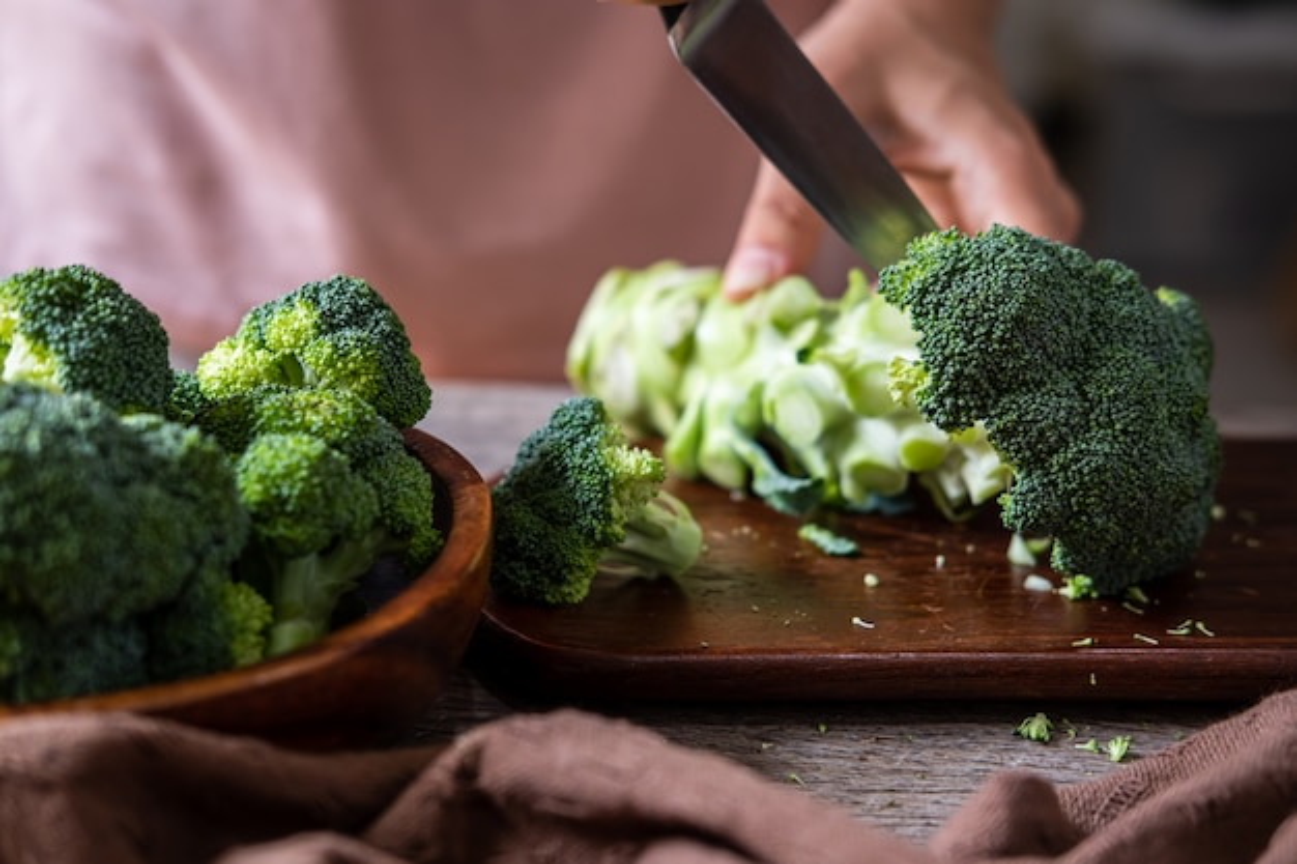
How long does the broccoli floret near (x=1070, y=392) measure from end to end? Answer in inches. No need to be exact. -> Approx. 4 inches.
